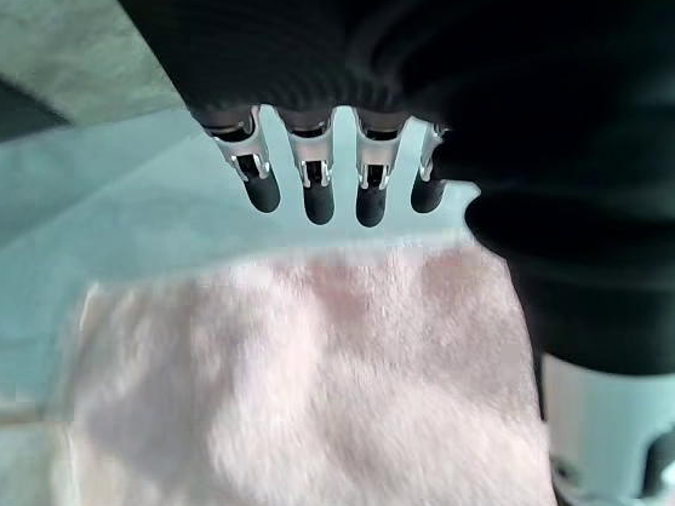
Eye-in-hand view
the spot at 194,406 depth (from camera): 24.2 centimeters.
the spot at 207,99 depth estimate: 9.3 centimeters.
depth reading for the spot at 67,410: 26.7 centimeters.
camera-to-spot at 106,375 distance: 26.7 centimeters.
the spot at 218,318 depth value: 25.3 centimeters.
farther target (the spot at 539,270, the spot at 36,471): The spot at 36,471.
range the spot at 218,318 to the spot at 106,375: 9.2 centimeters.
